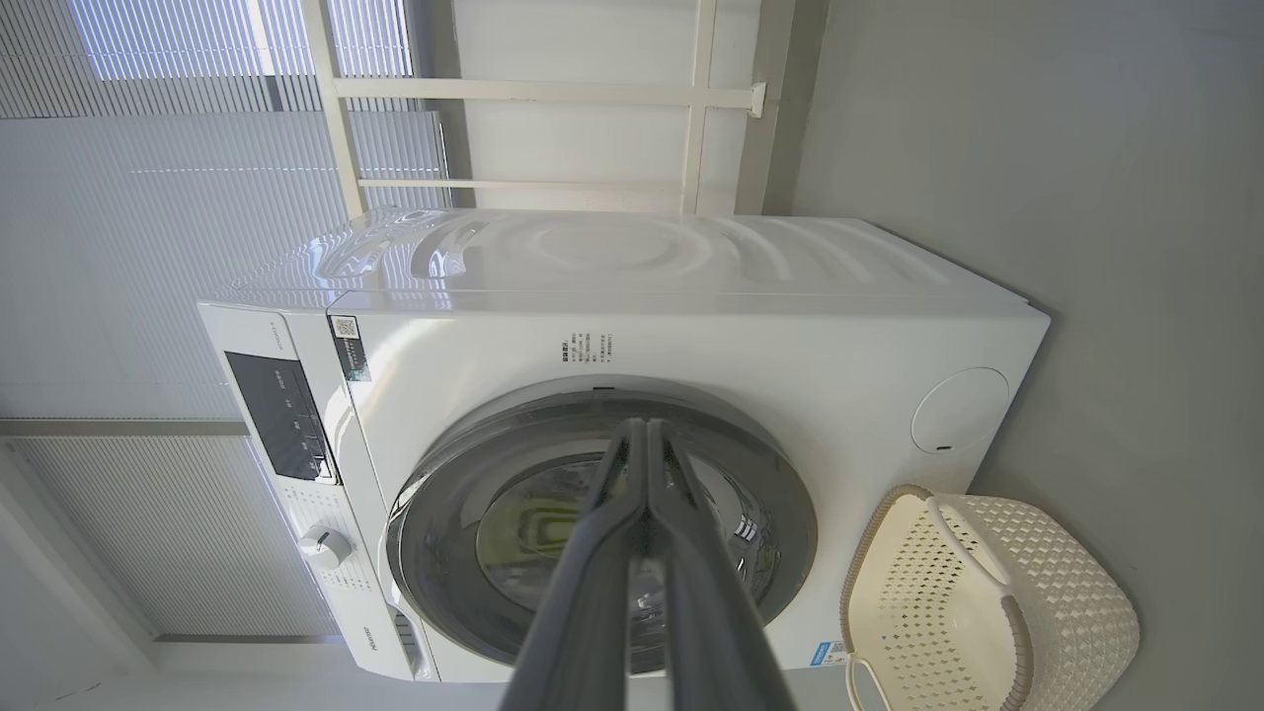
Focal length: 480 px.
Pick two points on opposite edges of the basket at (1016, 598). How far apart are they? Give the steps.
Physical size ≈ 29.3 cm
Edges: (841, 598), (1128, 598)
Size in the image = 1128 - 841 = 287 px
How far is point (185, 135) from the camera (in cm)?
102.4
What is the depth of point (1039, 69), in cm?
45.1
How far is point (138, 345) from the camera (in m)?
1.25
